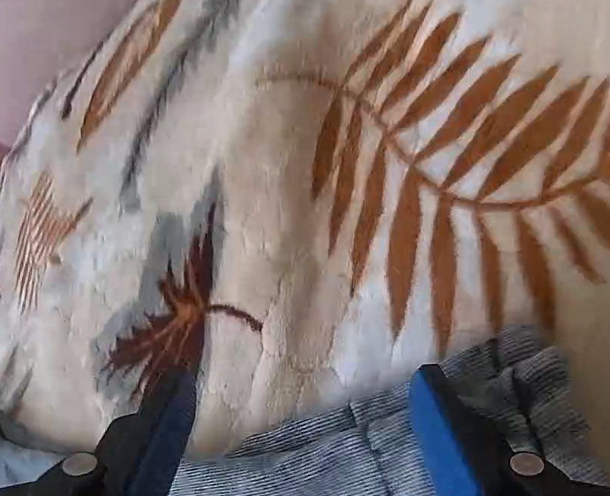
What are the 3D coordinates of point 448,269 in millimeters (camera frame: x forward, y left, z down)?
(141, -45, 7)

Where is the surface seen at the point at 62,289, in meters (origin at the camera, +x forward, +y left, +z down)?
(0.303, 0.173, 0.030)

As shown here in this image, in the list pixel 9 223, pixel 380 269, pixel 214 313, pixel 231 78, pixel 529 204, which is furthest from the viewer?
pixel 9 223

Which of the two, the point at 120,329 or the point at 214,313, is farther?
the point at 120,329

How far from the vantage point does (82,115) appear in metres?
0.382

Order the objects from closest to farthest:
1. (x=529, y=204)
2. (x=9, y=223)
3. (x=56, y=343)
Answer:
(x=529, y=204) < (x=56, y=343) < (x=9, y=223)

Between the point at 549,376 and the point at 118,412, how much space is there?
21.1 centimetres

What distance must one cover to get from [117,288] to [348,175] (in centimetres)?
15.9

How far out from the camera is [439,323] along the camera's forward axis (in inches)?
5.44

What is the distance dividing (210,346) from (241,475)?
60mm

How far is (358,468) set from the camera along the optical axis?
0.128 metres

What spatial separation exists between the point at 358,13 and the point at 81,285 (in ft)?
0.775

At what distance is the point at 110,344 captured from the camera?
0.248 metres

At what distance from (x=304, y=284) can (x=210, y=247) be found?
5.7cm

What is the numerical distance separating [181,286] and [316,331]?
83 millimetres

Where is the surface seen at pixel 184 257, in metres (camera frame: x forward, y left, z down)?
(0.222, 0.058, 0.005)

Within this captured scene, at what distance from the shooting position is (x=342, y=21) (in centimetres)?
20.0

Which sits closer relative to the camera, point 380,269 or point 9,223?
point 380,269

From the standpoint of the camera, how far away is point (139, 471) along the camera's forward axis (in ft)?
0.247

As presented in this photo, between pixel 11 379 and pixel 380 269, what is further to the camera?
pixel 11 379

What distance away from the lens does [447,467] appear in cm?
8.3

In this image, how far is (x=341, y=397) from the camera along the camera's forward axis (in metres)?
0.149

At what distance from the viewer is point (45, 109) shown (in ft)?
1.559
